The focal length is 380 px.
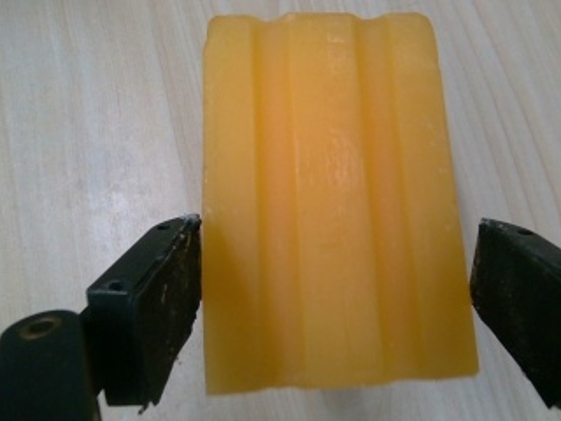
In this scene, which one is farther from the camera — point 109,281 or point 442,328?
point 442,328

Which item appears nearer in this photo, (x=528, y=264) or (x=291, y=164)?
(x=528, y=264)

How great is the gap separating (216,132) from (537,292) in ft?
0.289

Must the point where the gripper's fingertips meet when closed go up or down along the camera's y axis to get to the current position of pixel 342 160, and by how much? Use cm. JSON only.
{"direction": "up", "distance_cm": 2.0}

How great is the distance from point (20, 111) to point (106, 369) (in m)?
0.192

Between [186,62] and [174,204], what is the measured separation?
7.9cm

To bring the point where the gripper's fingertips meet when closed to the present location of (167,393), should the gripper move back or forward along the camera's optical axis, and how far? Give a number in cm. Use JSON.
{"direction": "forward", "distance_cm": 6.6}

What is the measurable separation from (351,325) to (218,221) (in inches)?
1.79

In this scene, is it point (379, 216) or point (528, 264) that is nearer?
point (528, 264)

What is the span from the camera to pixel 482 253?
3.56 inches

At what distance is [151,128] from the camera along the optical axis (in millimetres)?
203

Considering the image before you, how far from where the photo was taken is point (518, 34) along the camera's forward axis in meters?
0.209

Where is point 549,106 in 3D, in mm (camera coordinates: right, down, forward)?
(148, -57, 200)

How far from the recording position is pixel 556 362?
67mm

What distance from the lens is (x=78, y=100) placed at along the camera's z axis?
0.206m

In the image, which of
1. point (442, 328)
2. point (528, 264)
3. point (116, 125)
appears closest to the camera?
point (528, 264)

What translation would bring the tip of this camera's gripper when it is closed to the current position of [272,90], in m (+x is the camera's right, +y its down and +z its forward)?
(-0.017, -0.042, 0.001)

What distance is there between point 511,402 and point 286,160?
16.3cm

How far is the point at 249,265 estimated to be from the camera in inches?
4.09

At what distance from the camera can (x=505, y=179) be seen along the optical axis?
0.193 m

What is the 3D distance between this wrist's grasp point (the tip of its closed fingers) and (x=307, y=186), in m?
0.016

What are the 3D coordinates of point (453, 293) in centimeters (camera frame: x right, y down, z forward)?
(4.6, 2.2, 9.9)

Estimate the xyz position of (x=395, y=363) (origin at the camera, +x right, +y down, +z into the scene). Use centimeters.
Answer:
(3.0, 3.9, 9.6)

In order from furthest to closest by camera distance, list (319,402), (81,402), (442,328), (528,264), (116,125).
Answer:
(116,125) → (319,402) → (442,328) → (528,264) → (81,402)

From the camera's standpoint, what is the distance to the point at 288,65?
0.372ft

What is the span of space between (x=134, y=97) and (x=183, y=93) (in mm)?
26

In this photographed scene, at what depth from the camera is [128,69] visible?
21.0 cm
